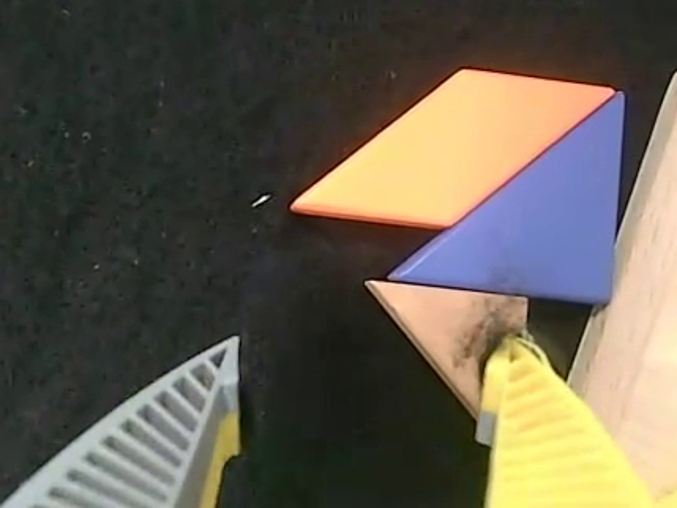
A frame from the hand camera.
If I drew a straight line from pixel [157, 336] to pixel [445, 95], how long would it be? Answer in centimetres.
7.9
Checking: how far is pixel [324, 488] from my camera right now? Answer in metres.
0.152
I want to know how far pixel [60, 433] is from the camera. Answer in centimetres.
14.6
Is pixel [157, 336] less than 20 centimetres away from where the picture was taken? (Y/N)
Y
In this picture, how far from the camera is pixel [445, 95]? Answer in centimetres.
15.2
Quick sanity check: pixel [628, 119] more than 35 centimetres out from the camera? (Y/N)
N
